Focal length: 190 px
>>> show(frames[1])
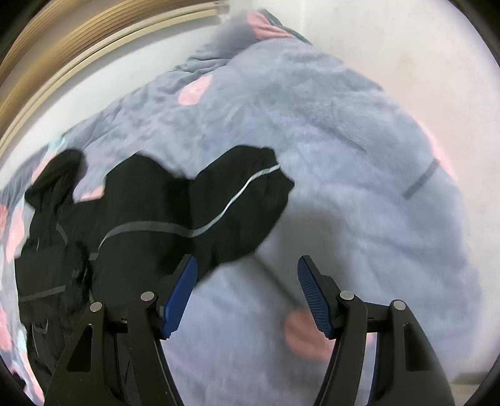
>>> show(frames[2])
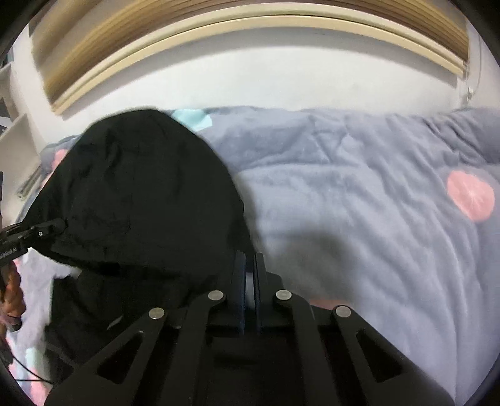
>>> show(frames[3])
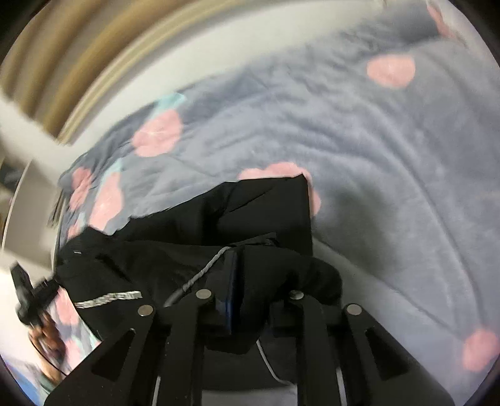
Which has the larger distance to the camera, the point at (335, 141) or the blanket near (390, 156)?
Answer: the point at (335, 141)
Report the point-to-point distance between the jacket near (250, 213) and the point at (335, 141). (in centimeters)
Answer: 19.9 cm
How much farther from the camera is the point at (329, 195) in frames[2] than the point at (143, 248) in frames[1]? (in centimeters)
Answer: 4.9 cm
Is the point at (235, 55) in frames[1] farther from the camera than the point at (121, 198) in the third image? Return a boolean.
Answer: false
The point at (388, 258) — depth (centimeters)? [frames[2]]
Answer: 19.9 cm
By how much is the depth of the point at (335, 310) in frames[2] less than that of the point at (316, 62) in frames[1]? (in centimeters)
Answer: 22.6 cm
